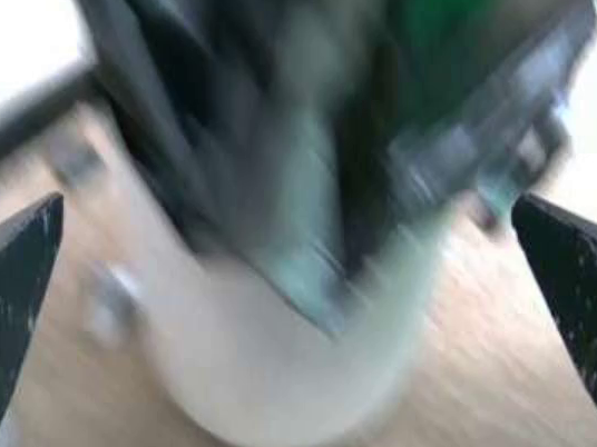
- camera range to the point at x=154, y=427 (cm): 39
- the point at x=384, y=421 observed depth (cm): 40
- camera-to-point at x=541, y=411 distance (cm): 41
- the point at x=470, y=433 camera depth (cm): 40
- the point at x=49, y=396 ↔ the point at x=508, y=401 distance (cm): 34
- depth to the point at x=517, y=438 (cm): 40
